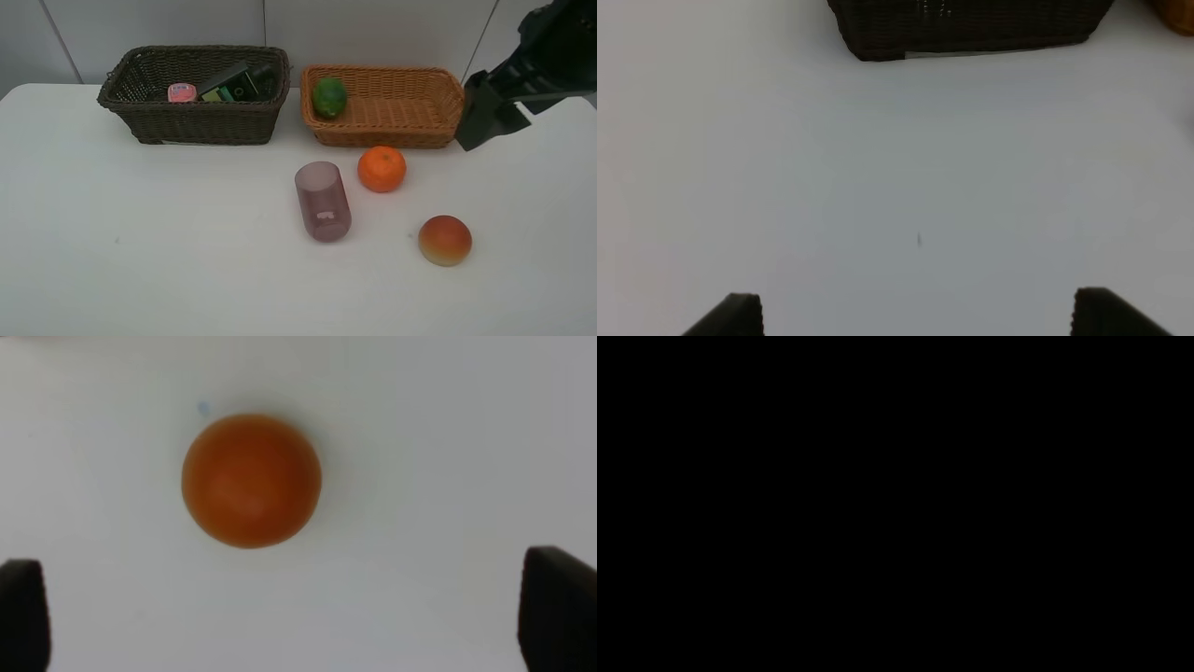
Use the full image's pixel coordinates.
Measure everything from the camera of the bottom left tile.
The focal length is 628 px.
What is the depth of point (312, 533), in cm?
33.0
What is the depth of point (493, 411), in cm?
33.2
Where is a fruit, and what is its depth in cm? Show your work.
Position in the image: (250, 479)
Endpoints: (182, 482), (321, 482)
Apparent size = 321 - 182 = 139 px
Physical size ≈ 6.5 cm
Depth = focal length × physical size / apparent size = 628 × 6.5 / 139 = 29.4 cm
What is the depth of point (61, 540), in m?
0.323
